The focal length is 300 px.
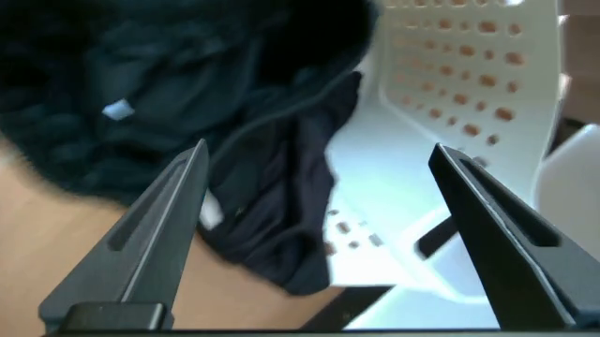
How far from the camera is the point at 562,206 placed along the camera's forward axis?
2.390ft

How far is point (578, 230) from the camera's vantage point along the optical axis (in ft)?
2.252
